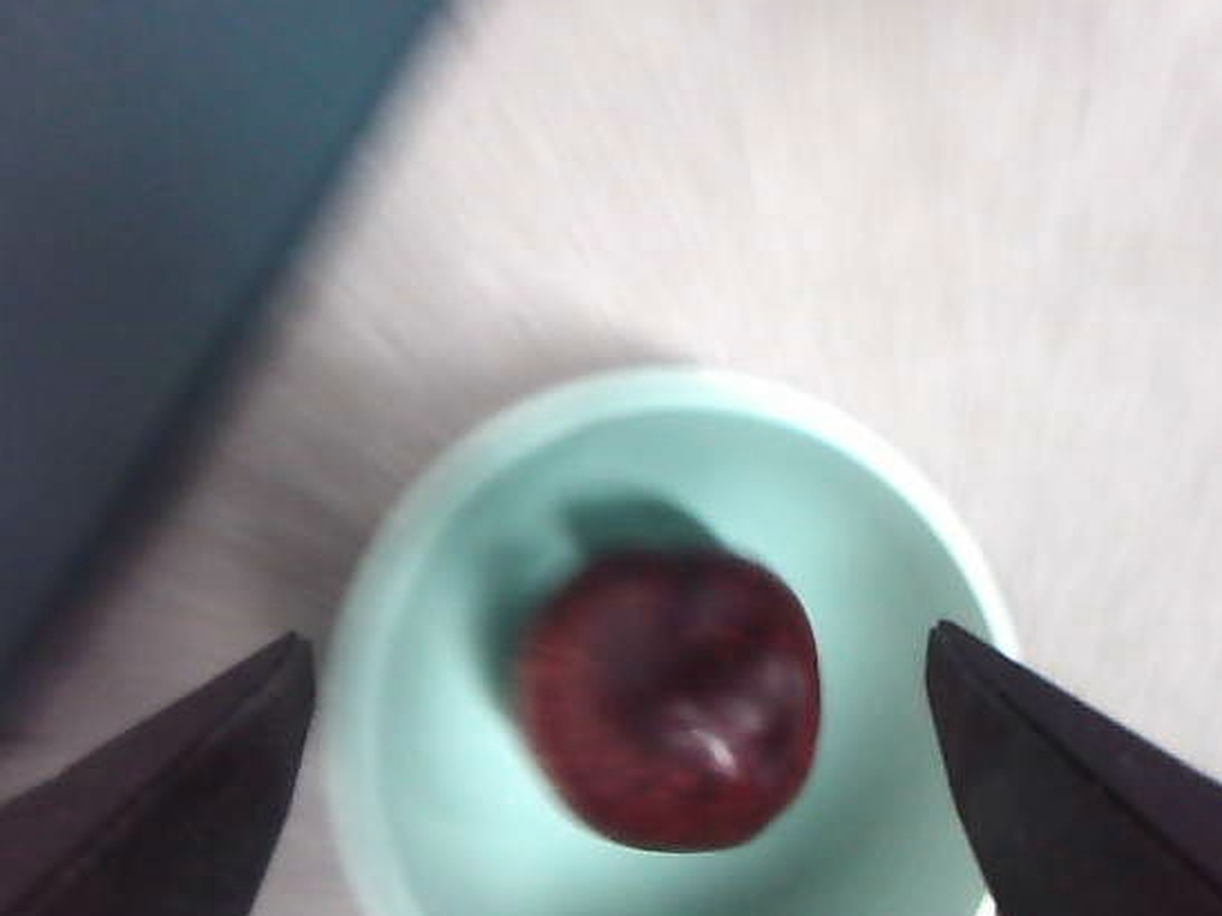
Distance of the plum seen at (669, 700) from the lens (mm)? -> 178 millimetres.
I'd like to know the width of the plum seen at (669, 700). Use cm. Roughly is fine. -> 6 centimetres.
